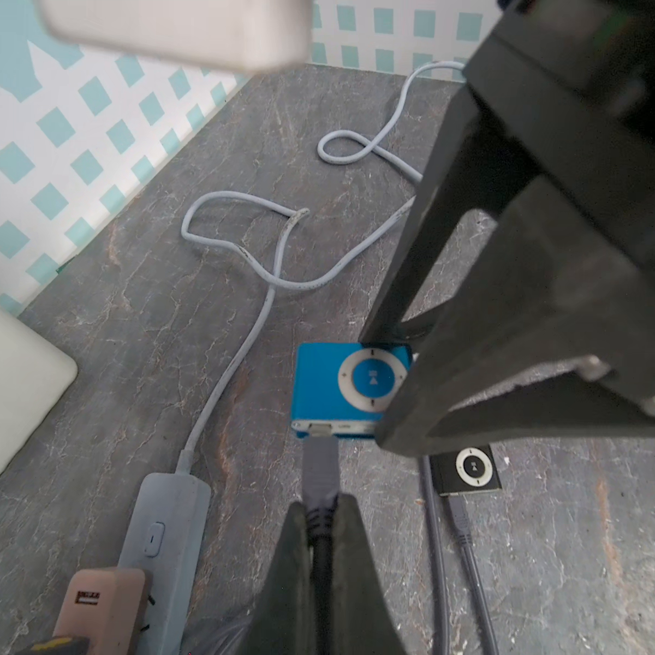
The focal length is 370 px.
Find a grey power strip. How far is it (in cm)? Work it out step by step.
Pixel: (166, 528)
Edge pixels: (120, 556), (195, 571)
Apparent size = sqrt((195 - 120)^2 + (571 - 556)^2) = 76 px
Physical size: about 4.9 cm
Depth = focal length * physical size / apparent size = 370 * 4.9 / 76 = 23.9 cm
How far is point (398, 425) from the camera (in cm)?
9.6
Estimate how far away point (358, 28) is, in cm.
54.8
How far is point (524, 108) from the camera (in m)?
0.06
